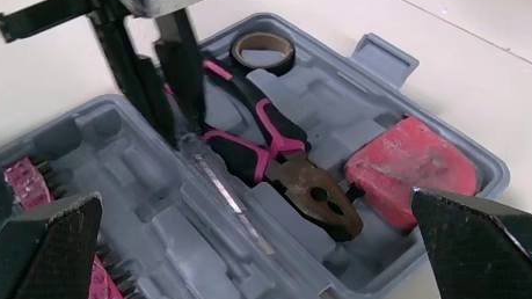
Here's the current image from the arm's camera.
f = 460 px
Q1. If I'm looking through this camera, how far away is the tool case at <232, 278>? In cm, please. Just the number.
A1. 22

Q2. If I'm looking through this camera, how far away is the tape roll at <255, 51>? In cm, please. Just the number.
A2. 32

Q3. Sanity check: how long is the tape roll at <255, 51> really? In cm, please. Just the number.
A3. 4

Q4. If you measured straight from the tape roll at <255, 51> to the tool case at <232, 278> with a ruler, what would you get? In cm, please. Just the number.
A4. 17

